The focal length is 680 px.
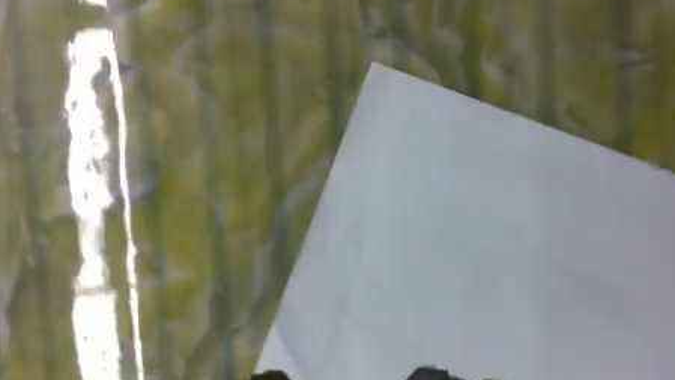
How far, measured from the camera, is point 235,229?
42.0 centimetres

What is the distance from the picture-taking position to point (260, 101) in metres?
0.407

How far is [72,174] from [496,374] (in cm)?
28.9

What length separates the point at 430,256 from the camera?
1.306ft

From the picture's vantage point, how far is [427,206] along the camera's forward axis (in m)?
0.395

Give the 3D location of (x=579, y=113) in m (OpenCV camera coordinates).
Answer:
(0.134, -0.043, 0.373)

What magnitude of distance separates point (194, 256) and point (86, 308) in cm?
8.3

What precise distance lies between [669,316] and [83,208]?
14.08 inches

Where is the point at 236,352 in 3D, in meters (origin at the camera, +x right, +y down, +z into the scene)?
(-0.063, 0.102, 0.430)

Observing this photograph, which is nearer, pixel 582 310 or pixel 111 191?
pixel 582 310

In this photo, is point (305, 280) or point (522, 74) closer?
point (522, 74)

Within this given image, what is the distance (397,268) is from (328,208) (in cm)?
5.5

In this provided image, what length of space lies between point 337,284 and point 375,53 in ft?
0.457

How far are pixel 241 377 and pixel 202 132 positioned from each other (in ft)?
0.509

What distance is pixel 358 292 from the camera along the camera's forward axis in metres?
0.409

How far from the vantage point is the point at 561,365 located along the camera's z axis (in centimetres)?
39.1

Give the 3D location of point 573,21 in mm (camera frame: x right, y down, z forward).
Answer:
(129, -92, 369)

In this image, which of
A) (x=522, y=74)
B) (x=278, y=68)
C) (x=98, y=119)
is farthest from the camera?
(x=98, y=119)

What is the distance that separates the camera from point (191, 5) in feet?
1.342

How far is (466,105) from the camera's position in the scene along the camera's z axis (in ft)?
1.260

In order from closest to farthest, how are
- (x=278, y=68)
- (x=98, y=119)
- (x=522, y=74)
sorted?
(x=522, y=74) < (x=278, y=68) < (x=98, y=119)

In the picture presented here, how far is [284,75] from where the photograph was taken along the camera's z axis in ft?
1.322

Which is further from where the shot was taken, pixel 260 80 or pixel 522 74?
pixel 260 80
